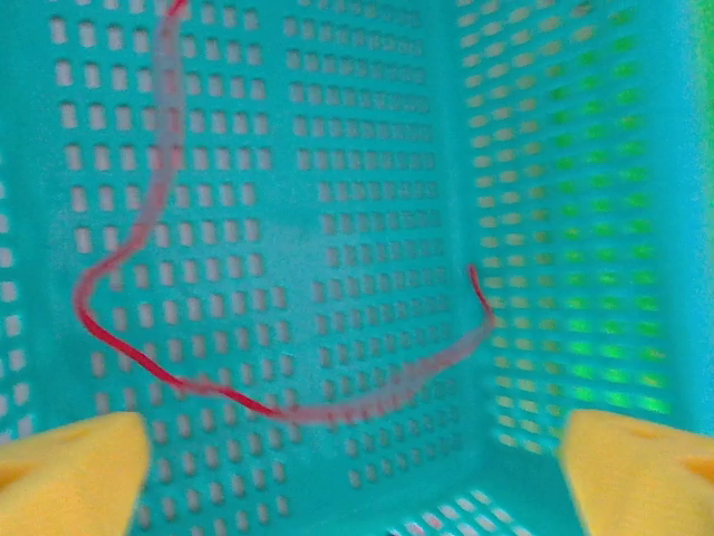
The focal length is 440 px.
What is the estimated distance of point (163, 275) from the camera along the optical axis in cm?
16.6

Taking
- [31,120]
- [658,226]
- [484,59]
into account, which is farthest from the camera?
[484,59]

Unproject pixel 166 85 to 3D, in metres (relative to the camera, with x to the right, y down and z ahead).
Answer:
(-0.071, -0.071, 0.168)

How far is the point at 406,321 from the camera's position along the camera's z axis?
0.219 meters

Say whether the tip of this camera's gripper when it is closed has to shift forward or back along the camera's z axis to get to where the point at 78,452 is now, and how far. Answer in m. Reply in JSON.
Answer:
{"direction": "back", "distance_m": 0.020}

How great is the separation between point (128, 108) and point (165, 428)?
0.121m

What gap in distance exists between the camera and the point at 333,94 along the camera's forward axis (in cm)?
20.3

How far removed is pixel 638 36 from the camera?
168 mm

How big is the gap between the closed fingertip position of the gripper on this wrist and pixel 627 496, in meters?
0.050

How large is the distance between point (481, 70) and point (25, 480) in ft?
0.765

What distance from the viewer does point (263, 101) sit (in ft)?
0.612

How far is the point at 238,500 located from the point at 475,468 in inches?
5.01

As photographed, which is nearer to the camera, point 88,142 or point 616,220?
point 88,142

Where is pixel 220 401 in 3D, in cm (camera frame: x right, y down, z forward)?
(-5.2, 5.3, 17.5)

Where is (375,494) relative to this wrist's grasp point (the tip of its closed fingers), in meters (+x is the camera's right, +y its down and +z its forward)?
(0.011, 0.073, 0.117)

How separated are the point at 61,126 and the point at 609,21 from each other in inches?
8.37

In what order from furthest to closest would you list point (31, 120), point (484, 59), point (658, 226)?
1. point (484, 59)
2. point (658, 226)
3. point (31, 120)

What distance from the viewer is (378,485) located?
0.690 feet

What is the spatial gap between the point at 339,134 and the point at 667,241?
0.466 ft

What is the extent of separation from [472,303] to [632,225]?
0.279 ft

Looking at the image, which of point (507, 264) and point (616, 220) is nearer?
point (616, 220)

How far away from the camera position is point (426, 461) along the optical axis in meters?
0.224

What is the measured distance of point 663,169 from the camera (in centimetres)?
16.5

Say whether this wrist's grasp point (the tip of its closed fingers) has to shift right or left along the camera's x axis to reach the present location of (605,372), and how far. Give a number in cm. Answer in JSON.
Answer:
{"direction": "right", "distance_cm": 11.0}

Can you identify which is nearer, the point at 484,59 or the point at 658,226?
the point at 658,226

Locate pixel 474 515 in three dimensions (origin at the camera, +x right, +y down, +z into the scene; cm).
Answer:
(5.9, 11.6, 20.6)

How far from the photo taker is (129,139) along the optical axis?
16.1cm
